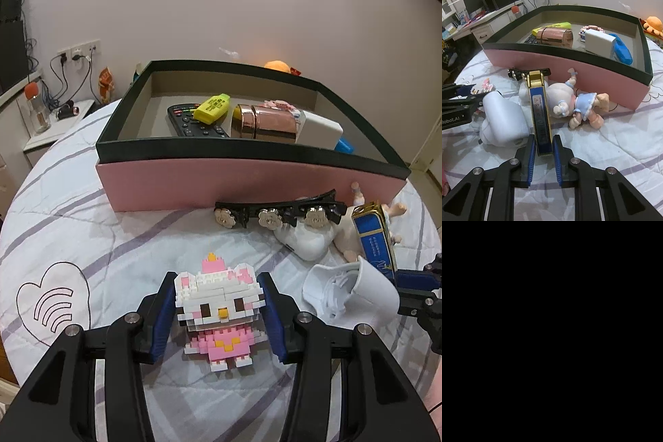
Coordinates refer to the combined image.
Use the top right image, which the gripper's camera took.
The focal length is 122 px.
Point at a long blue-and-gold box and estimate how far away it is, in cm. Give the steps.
Position in the image: (538, 108)
Edge pixels: (534, 70), (547, 154)
Apparent span = sqrt((547 - 534)^2 + (154 - 70)^2) = 85 px
Actual span: about 8.0 cm
Distance from the camera = focal length * actual span / apparent span = 122 * 8.0 / 85 = 11.5 cm
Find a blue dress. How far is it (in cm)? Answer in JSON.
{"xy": [577, 104], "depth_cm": 12.4}
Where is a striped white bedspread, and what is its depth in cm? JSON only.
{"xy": [634, 140], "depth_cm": 10.5}
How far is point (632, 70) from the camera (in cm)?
9.0
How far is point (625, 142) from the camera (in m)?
0.108
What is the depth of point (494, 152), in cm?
13.7
